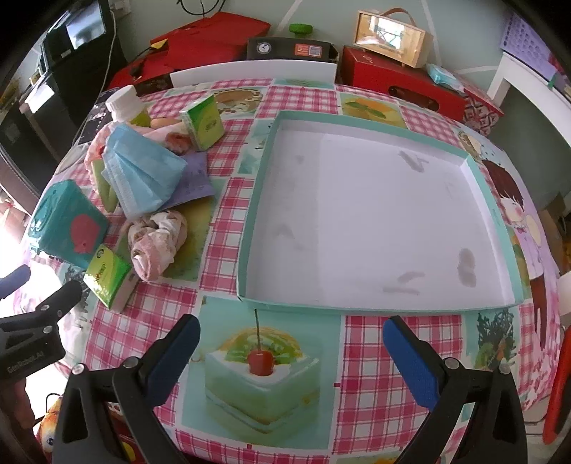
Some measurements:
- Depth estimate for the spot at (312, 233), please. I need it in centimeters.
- Approximately 18.6 cm
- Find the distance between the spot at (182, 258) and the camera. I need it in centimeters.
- Approximately 17.9 cm
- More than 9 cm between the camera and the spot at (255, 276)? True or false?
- True
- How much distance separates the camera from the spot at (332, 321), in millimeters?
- Approximately 156 mm
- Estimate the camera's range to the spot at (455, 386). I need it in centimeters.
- Approximately 4.8 cm
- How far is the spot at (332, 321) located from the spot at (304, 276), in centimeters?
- Approximately 4.1 cm
